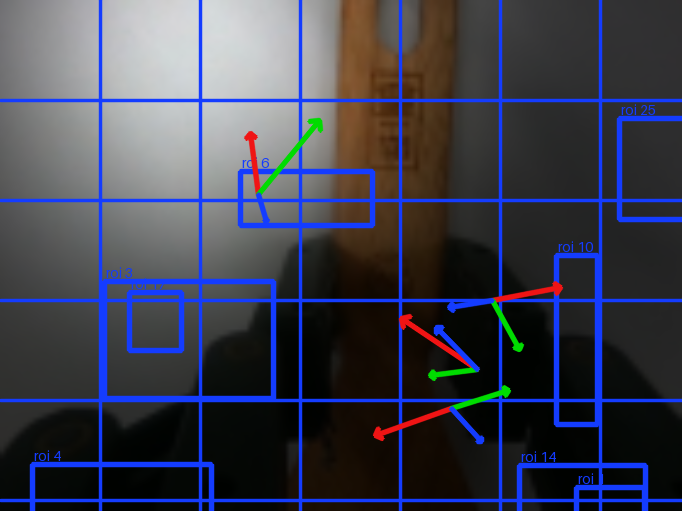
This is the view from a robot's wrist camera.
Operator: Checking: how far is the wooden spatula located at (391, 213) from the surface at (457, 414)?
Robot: roughly 1.8 inches
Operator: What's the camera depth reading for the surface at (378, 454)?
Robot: roughly 3.8 inches
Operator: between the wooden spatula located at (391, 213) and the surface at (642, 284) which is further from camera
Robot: the surface at (642, 284)
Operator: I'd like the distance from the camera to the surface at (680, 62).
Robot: roughly 4.3 inches
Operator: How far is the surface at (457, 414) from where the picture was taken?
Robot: roughly 3.9 inches
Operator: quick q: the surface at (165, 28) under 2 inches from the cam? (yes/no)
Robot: no
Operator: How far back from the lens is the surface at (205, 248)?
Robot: roughly 4.3 inches
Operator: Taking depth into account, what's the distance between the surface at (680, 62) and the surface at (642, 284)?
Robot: roughly 2.1 inches
